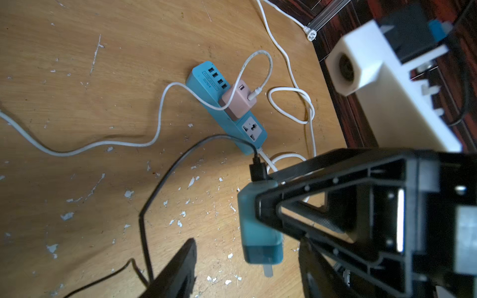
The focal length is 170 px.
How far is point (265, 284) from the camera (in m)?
0.26
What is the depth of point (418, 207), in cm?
7.6
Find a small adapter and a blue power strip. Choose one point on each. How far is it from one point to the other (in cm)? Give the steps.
Small adapter: pixel (241, 106), depth ≈ 24.2 cm
Blue power strip: pixel (207, 83), depth ≈ 26.1 cm
Gap in the image plane ≈ 6.5 cm
Depth gap = 26.1 - 24.2 = 1.9 cm
Distance = √(gap in the image plane² + depth gap²) = √(6.5² + 1.9²) = 6.8 cm
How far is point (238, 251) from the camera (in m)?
0.25
